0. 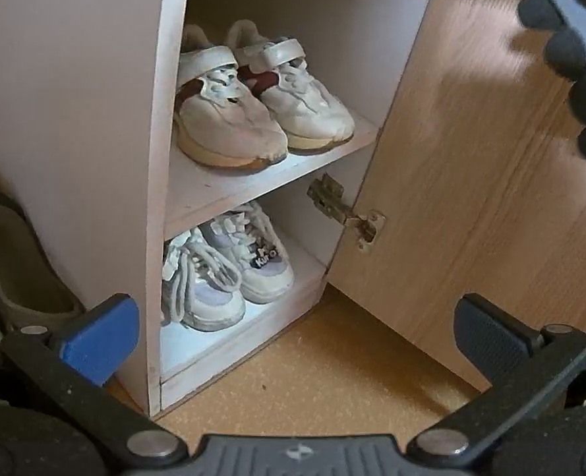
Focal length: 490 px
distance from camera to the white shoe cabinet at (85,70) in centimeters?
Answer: 29.0 cm
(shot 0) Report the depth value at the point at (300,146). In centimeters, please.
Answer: 40.8 cm
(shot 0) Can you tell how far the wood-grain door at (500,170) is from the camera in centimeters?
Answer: 41.6 cm
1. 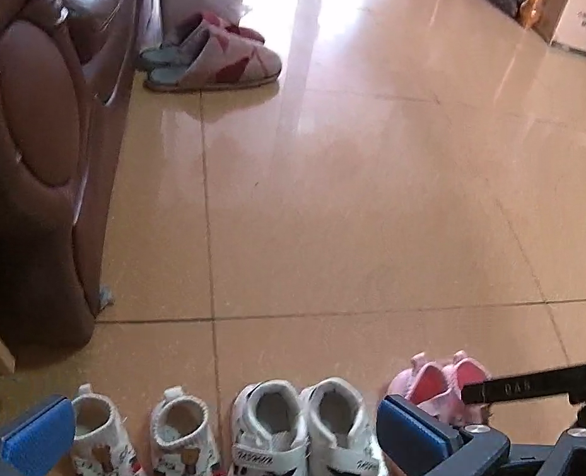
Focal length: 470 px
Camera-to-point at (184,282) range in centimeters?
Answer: 54.5 cm
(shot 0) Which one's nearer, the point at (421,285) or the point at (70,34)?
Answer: The point at (70,34)
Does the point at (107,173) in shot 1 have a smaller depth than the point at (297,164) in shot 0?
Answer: No
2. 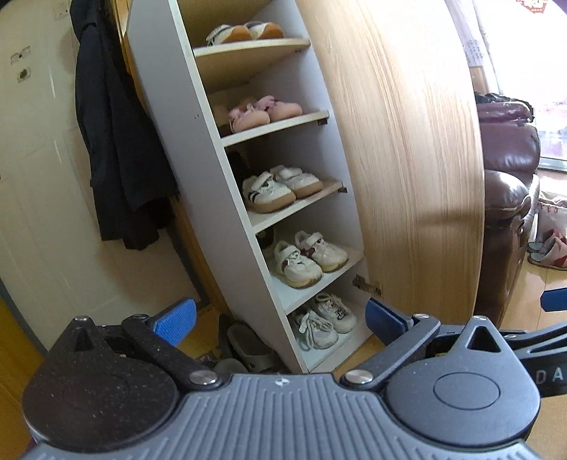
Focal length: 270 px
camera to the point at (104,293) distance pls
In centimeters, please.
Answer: 92.9 cm
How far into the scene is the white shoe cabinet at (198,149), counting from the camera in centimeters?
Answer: 44.7 cm
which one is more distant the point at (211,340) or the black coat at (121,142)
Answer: The point at (211,340)
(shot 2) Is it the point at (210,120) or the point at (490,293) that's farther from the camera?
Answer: The point at (490,293)
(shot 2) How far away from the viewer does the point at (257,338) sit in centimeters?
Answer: 76.7 cm
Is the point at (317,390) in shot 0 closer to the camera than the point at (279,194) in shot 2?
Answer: No
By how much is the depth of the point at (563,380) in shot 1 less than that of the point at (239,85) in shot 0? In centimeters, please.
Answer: 12.3 cm
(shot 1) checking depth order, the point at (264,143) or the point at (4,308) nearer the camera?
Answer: The point at (4,308)
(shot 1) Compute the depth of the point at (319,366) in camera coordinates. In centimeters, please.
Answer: 50.4 cm
